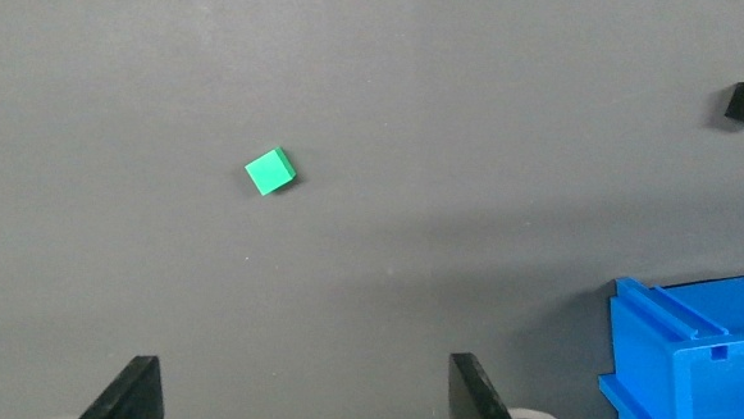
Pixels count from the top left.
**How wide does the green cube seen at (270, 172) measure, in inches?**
1.6

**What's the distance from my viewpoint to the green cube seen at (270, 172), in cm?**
50.5

